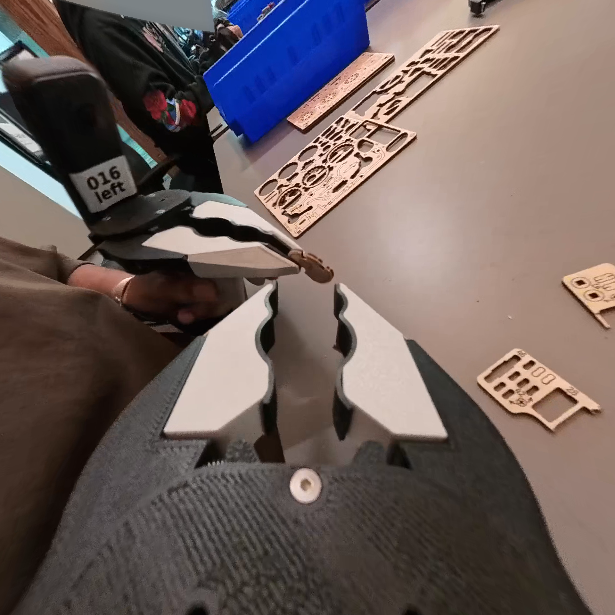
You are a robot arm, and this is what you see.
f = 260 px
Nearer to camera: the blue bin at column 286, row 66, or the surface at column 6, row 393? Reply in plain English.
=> Between the blue bin at column 286, row 66 and the surface at column 6, row 393, the one closer to the camera is the surface at column 6, row 393.
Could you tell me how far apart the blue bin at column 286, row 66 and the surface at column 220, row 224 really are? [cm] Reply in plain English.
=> The blue bin at column 286, row 66 and the surface at column 220, row 224 sit about 42.4 centimetres from each other.
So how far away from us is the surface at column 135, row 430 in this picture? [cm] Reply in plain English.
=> From where the picture was taken, the surface at column 135, row 430 is about 6.3 centimetres away.
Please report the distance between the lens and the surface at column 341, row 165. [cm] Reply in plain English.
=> The surface at column 341, row 165 has a depth from the camera of 30.5 centimetres.
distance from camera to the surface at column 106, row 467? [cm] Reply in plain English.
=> Along the camera's viewing axis, the surface at column 106, row 467 is 5.6 centimetres out.
